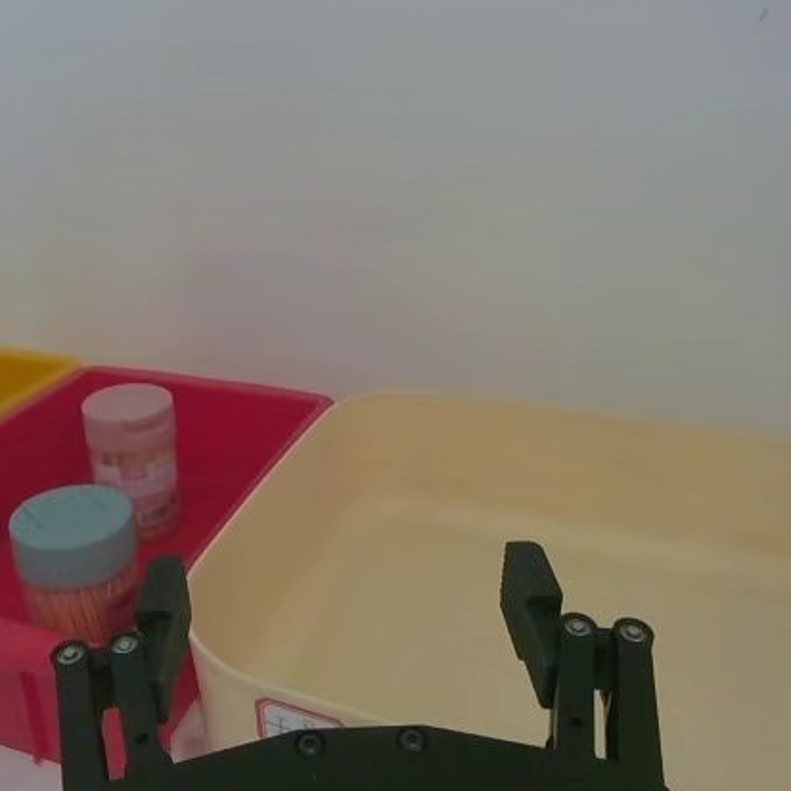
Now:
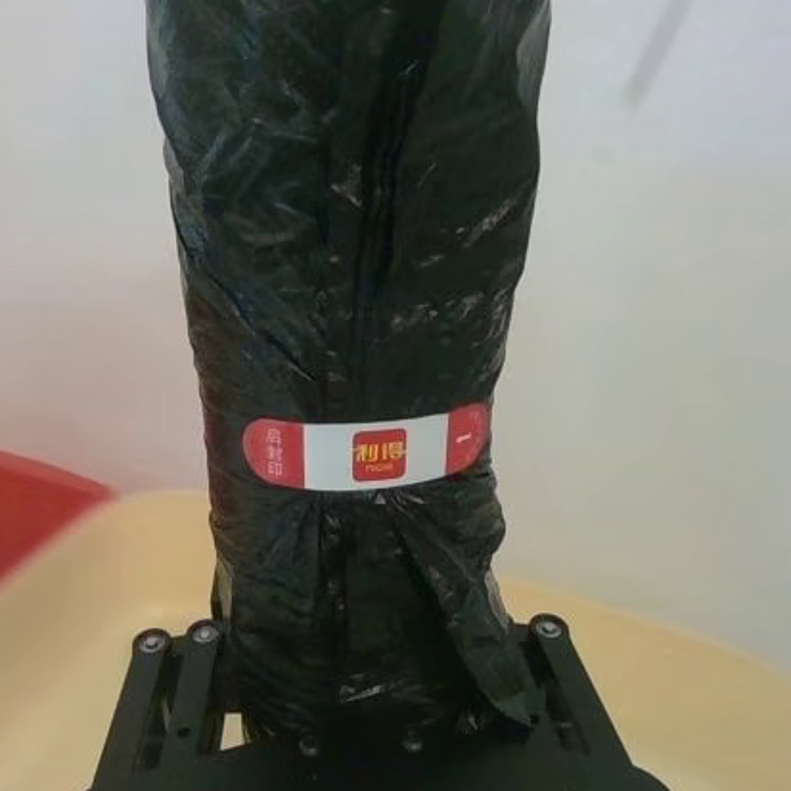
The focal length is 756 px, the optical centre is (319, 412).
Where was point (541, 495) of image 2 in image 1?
[727, 352]
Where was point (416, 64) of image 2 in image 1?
moved
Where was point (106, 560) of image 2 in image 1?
[339, 452]
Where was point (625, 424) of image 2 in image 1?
out of view
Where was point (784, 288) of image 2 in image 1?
out of view
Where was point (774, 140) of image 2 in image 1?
out of view
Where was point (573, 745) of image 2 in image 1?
on the gripper
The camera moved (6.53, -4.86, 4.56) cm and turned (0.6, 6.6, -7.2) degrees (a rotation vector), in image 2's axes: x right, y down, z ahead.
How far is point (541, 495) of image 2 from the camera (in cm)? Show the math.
In image 1: (727, 352)
Lens distortion: small
Corrected for the turn = (727, 352) rotated by (-0.6, -6.6, 7.2) degrees = (624, 406)
Shift in y = 406 − 495 = -89 px
Pixels from centre = 406 − 412 = -6 px
Depth = (focal length × move down − pixels from centre × move ahead) / shift = (756 × (-4.86) − (-6) × 4.56) / (-89) = (-3674.16 − (-27.36)) / (-89) = -3646.8 / (-89) = 41.0 cm
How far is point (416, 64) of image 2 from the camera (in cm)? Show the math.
In image 1: it moved, so can't triangulate
Estimated depth ≈ 8.6 cm
